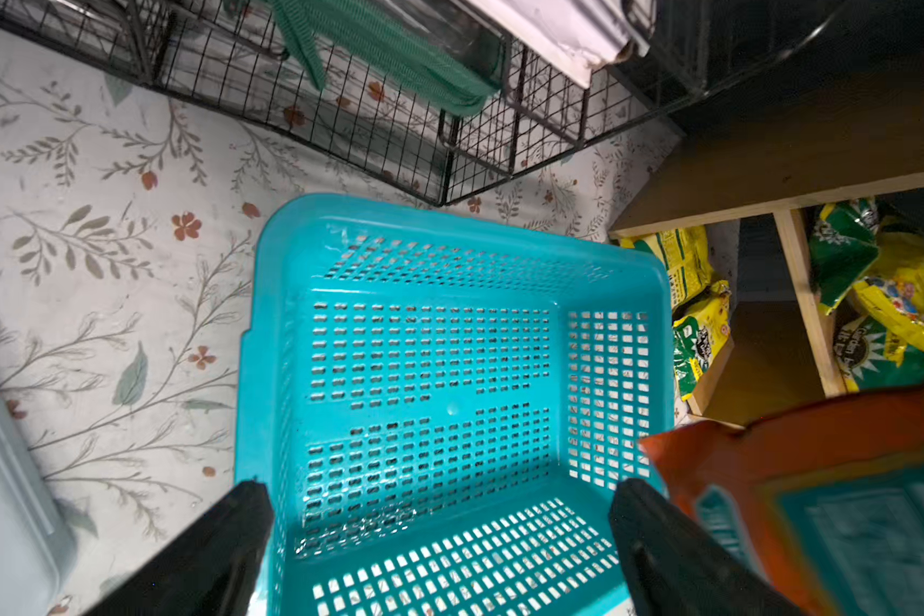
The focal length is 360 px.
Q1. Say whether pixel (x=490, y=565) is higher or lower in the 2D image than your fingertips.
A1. lower

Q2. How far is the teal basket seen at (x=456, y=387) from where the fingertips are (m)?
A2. 0.243

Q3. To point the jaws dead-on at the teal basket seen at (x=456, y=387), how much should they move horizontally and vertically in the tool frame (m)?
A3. 0.020 right and 0.139 down

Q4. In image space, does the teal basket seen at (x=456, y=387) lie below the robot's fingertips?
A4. no

